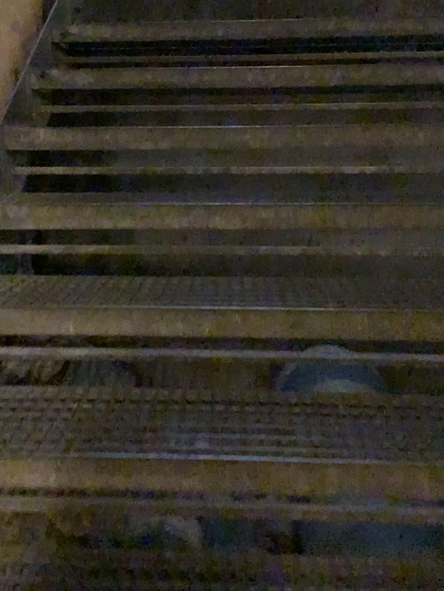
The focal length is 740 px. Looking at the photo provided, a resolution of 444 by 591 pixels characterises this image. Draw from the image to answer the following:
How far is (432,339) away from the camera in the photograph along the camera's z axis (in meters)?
1.45

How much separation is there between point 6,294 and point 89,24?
1519mm

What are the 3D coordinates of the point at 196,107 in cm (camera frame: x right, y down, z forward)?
(-7, -55, 210)

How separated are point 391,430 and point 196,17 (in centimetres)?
195

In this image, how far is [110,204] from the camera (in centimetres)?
172

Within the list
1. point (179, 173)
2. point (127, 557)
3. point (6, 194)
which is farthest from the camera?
point (179, 173)

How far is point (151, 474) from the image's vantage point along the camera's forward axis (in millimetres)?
1177

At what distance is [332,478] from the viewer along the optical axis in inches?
46.2

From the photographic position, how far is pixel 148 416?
1.39 meters

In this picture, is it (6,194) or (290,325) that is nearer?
(290,325)

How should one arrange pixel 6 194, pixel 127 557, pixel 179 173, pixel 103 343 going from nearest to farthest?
1. pixel 127 557
2. pixel 103 343
3. pixel 6 194
4. pixel 179 173

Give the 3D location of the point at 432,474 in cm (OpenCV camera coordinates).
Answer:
(33, 28, 119)

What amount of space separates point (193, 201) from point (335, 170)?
1.28ft

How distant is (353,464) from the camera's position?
119cm

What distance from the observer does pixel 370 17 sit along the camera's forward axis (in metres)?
2.60

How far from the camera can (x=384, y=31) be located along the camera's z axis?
2.46m

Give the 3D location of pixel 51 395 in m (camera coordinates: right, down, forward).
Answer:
(-0.33, 0.19, 1.44)

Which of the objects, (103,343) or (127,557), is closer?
(127,557)

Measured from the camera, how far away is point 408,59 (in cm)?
226

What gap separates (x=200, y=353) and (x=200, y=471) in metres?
0.33

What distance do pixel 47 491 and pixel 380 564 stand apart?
0.54 metres

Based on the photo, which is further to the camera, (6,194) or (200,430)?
(6,194)

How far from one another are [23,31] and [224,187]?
103cm
